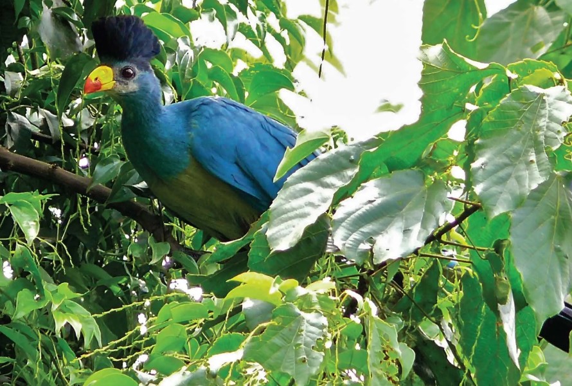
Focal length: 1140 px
Operator: The pale underside of leaf at [389, 216] is how far from the camera? Roughly is fine.
Robot: 161cm
Operator: At what distance from the camera does the point at [260, 90] appear? Roughly is fine.
Robot: 240cm
Operator: What's the z-distance of the large green leaf at [435, 105] from the camera? Roughly is fine.
Robot: 159cm
Operator: Work out how far the point at [17, 325] is from the camera's viewpoint. Roughly is fine.
Robot: 212cm
Operator: Depth of the point at [554, 102] from the viewer? Roughly is fine.
Robot: 152cm
Operator: Using depth, how far is the large green leaf at [435, 105] from the pale underside of leaf at [389, 216]? Roughly is fine.
Robot: 17cm
Operator: I need to know if the point at [566, 186] is closer than 100cm to the camera.
Robot: No
